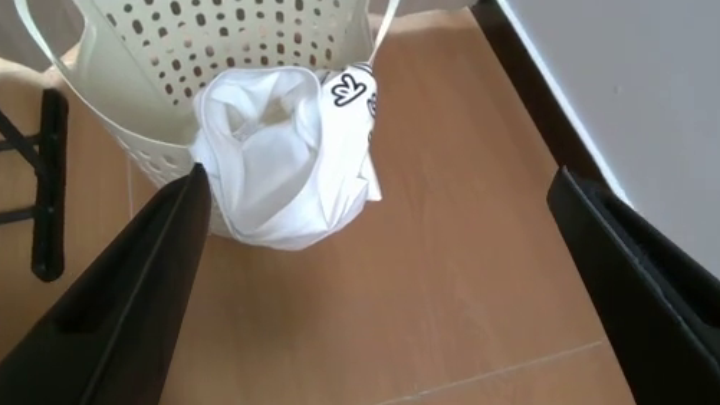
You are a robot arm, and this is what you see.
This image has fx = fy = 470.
which is nearer, pixel x=683, y=122 or pixel x=250, y=279
[A] pixel x=250, y=279
[B] pixel x=683, y=122

[B] pixel x=683, y=122

If I'm looking through this camera, how far away is pixel x=512, y=92?
[A] 1.019 meters
[B] 0.692 meters

[A] 1.019 meters

Estimate depth: pixel x=104, y=26.
[A] 2.418 meters
[B] 1.016 meters
[C] 0.658 meters
[D] 1.567 meters

[C] 0.658 meters

Guess how far pixel x=312, y=286 is from the lens.
[A] 0.780 meters
[B] 0.439 meters

[A] 0.780 meters

